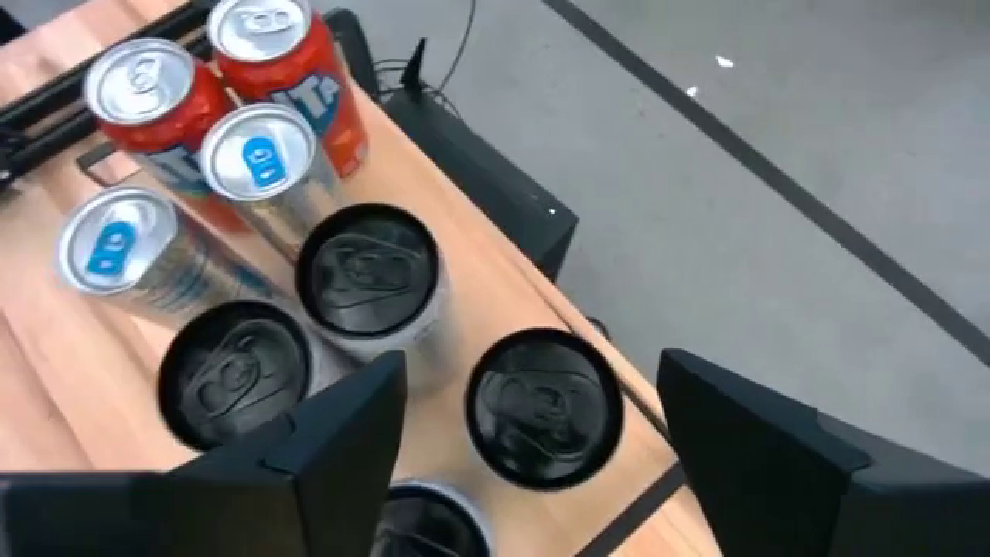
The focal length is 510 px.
Say whether I should move up or down, in my camera's view, to point at the black-topped can located at (545,395).
Down.
The silver can located at (143,260) within 100 mm of the fingers' ends? (Y/N)
N.
tcp to the black-lidded can located at (249,361) along the approach axis, how far
About 61 mm.
By how much, and which way, is the black-lidded can located at (249,361) off to the side of the gripper?
96 mm to the left.
If I wanted my jaws lined up with the black-topped can located at (545,395), how far would I slide sideways?
8 mm to the right.
What distance along the pointing axis separates the jaws from the black-topped can located at (545,395)?
About 55 mm.
